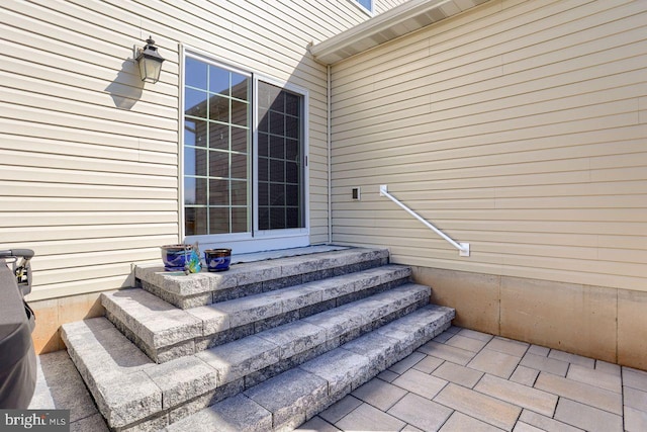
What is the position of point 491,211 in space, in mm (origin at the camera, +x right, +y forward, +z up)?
(1605, 3232, 39)

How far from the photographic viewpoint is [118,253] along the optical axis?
2.82 meters

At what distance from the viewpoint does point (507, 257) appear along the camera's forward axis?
316 cm

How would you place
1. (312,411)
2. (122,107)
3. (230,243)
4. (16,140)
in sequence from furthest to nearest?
(230,243) → (122,107) → (16,140) → (312,411)

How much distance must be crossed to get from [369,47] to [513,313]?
332 cm

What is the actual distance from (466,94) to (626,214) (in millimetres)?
1687

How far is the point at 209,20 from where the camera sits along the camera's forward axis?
339 cm

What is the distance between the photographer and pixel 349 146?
441 centimetres

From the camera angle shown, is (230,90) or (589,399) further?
(230,90)

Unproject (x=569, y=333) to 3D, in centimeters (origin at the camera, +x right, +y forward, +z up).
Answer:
(208, 286, -99)

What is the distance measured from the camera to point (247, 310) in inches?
92.4

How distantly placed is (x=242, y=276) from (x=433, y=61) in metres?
2.95

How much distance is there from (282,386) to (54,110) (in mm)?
2556

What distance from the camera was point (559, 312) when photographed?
2904 millimetres

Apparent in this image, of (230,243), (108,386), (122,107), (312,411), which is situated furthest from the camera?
(230,243)

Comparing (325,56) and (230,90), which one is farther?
(325,56)

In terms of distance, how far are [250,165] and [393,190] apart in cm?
167

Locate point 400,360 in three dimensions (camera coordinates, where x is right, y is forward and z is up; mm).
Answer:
(624, 2736, -1167)

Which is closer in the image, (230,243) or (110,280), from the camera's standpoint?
(110,280)

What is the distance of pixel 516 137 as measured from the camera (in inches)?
121

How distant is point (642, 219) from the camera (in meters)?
2.54

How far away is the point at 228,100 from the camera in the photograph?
11.9 ft

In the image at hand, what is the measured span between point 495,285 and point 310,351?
76.9 inches
